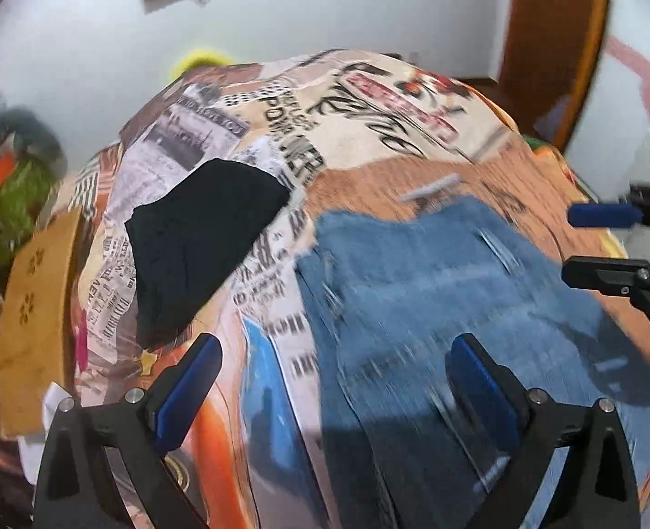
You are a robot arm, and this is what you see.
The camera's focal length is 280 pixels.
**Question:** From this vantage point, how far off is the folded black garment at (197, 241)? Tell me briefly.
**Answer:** The camera sees the folded black garment at (197, 241) at a depth of 33.8cm.

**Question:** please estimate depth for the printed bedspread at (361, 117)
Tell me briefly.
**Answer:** The printed bedspread at (361, 117) is at a depth of 37.8cm.

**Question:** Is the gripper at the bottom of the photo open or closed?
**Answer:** Open

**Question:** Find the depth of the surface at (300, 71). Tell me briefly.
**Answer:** In camera coordinates, the surface at (300, 71) has a depth of 52.7cm.

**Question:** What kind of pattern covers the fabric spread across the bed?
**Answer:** It has a newspaper-style print with lettering and colourful pictures.

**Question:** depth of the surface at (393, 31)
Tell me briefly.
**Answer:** In this image, the depth of the surface at (393, 31) is roughly 120.1cm.

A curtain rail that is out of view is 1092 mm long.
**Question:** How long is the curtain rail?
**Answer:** The curtain rail is 1092 mm long.

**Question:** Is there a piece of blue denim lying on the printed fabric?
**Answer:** Yes, a piece of blue denim is lying on it.

